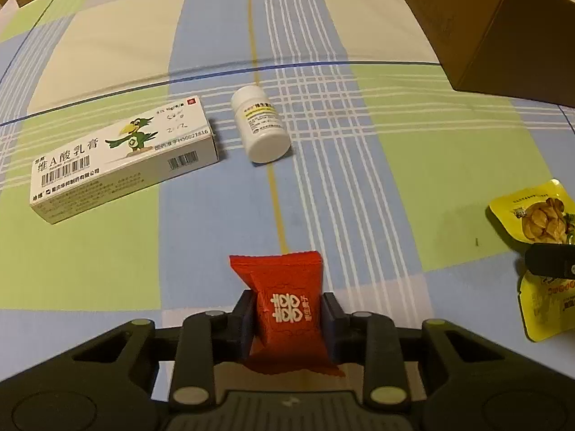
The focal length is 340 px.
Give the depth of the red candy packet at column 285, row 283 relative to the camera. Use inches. About 6 inches from the camera.
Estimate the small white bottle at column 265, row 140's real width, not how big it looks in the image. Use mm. I'd estimate 25 millimetres.
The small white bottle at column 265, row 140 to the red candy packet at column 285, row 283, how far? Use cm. Roughly 9 centimetres.
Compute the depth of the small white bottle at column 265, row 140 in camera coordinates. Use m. The depth is 0.19 metres.
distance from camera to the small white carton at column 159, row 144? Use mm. That's 182 millimetres.
